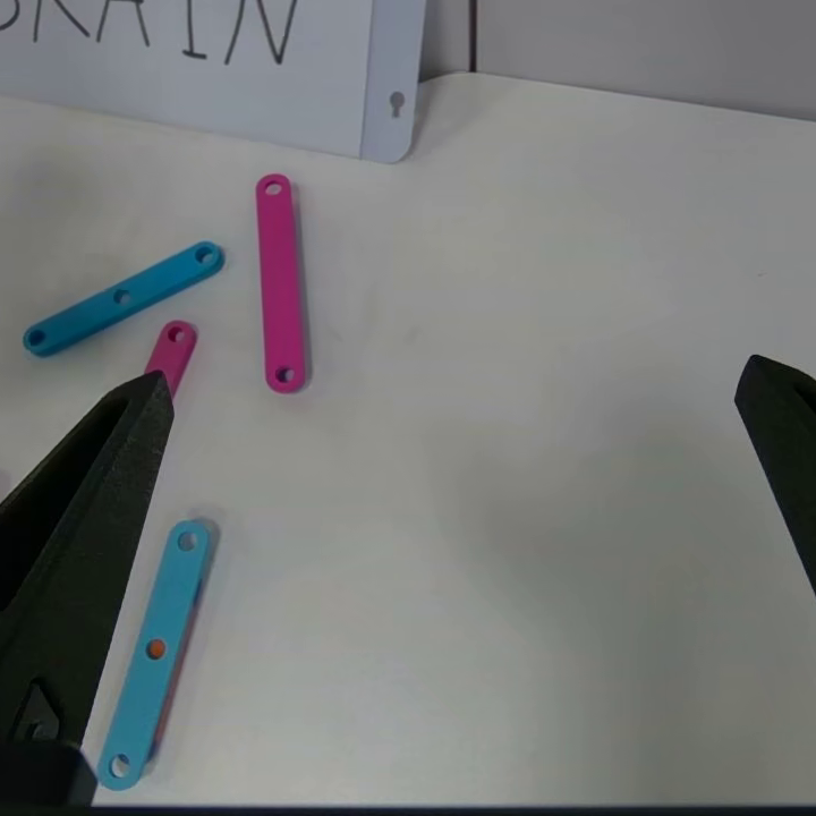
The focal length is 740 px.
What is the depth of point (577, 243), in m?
0.40
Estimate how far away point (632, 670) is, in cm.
32.4
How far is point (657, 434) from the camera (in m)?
0.36
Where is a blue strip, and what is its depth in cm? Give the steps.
Location: (194, 264)
Endpoints: (26, 348), (221, 250)
Size in pixels = √((221 - 26)² + (348 - 250)²) = 218 px
Real size ≈ 12.0 cm
Depth = focal length × real size / size in pixels = 740 × 12.0 / 218 = 40.7 cm
